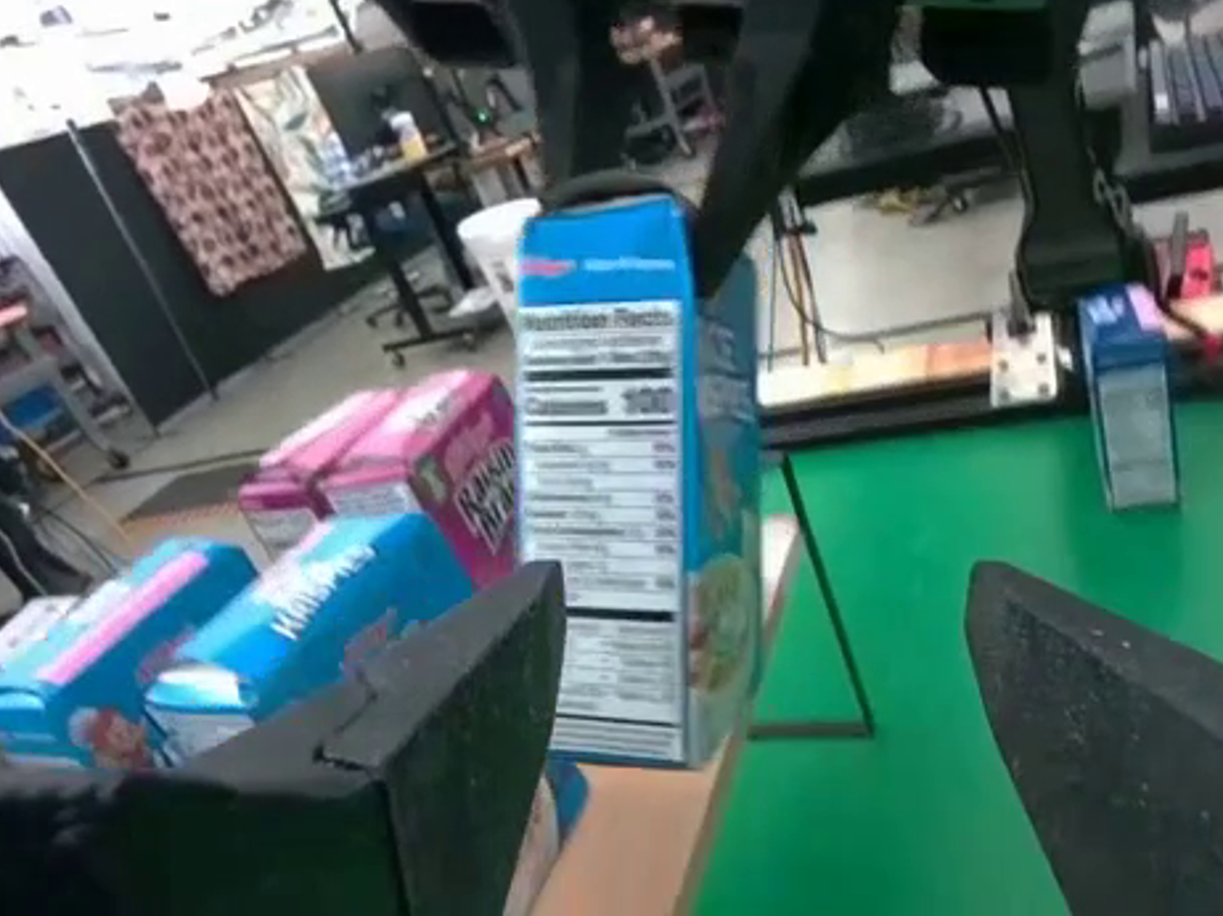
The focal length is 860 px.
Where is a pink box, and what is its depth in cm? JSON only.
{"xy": [279, 501], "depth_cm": 31.3}
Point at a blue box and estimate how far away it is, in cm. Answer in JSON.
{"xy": [1126, 348], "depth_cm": 50.4}
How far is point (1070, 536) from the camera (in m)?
0.549
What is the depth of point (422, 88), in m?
4.076
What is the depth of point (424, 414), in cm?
31.2
